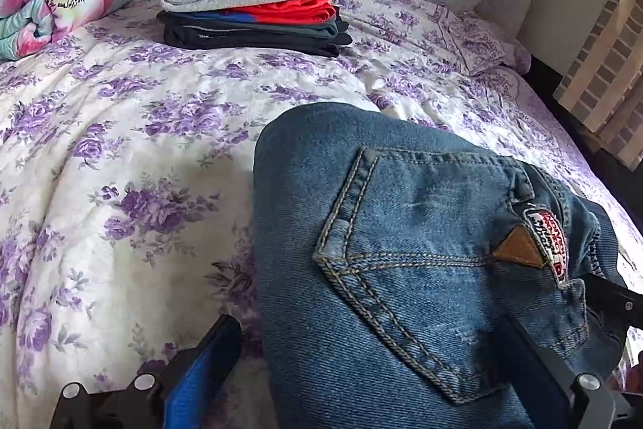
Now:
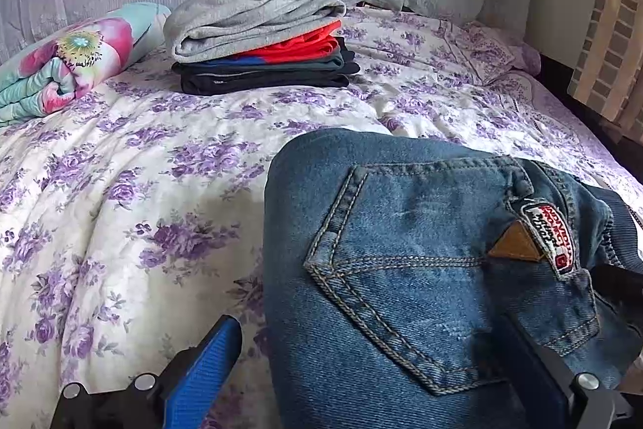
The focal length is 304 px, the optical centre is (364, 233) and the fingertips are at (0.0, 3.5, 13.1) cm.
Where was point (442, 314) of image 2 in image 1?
[454, 318]
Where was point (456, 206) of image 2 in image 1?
[463, 202]
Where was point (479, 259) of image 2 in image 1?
[483, 259]
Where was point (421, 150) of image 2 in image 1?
[430, 138]
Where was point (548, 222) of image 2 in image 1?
[548, 229]
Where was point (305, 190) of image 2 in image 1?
[310, 167]
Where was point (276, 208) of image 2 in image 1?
[275, 185]
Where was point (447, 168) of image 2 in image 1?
[456, 161]
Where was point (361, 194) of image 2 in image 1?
[372, 179]
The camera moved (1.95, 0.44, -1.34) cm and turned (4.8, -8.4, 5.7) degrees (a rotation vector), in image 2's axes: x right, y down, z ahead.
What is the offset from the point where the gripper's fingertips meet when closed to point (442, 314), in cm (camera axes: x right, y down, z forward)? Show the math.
Match in image 1: (454, 318)
Lens distortion: small
Corrected for the turn = (454, 318) rotated by (-4.8, 8.4, -5.7) degrees = (519, 340)
Disparity in x = 519 - 442 = 77 px
Pixels from centre = 519 - 364 = 155 px
Depth = (focal length * move right - pixels from centre * move ahead) / disparity = (304 * 1.95 - 155 * (-1.34)) / 77 = (592.8 - (-207.7)) / 77 = 800.5 / 77 = 10.4 cm
Right of the camera: about 2.8 cm
Down from the camera: about 2.9 cm
From the fingertips = (right, down, depth) - fingertips = (2.8, 2.9, 10.4) - (0.0, 3.5, 13.1) = (2.8, -0.6, -2.7) cm
If I closed now, would that point be between the fingertips? maybe
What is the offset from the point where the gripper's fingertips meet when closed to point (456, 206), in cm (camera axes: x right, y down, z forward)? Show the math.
Match in image 1: (463, 202)
Lens distortion: small
Corrected for the turn = (463, 202) rotated by (-4.8, 8.4, -5.7) degrees = (512, 214)
Disparity in x = 512 - 456 = 56 px
Pixels from centre = 512 - 364 = 148 px
Depth = (focal length * move right - pixels from centre * move ahead) / disparity = (304 * 1.95 - 148 * (-1.34)) / 56 = (592.8 - (-198.32)) / 56 = 791.12 / 56 = 14.1 cm
Right of the camera = (x - centre x) * depth / focal length = (456 - 364) * 14.1 / 304 = 4.3 cm
Down from the camera = (y - centre y) * depth / focal length = (206 - 233) * 14.1 / 304 = -1.3 cm
From the fingertips = (right, down, depth) - fingertips = (4.3, -1.3, 14.1) - (0.0, 3.5, 13.1) = (4.3, -4.8, 1.0) cm
If I closed now, would that point be between the fingertips? no
